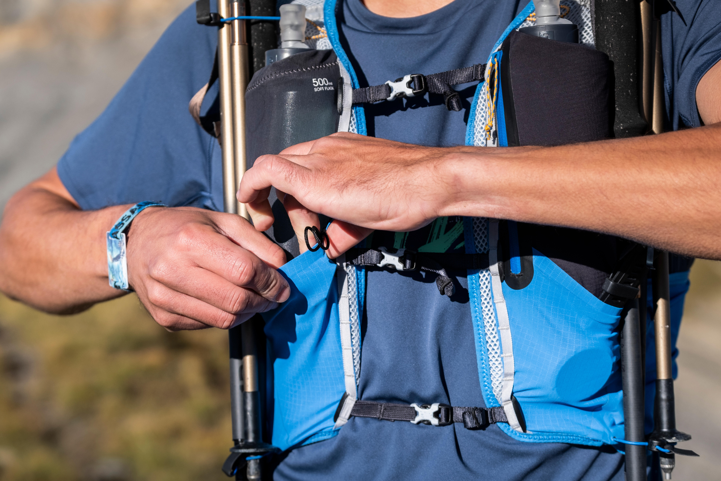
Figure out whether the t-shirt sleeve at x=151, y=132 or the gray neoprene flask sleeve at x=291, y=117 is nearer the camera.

The gray neoprene flask sleeve.

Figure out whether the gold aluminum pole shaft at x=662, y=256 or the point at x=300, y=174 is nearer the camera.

The point at x=300, y=174.

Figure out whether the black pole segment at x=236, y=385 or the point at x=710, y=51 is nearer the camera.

The point at x=710, y=51.

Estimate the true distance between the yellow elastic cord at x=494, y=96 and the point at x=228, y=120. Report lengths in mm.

262 mm.

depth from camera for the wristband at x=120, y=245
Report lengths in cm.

72.2 cm.

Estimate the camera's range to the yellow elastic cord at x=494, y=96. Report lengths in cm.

66.4 cm.

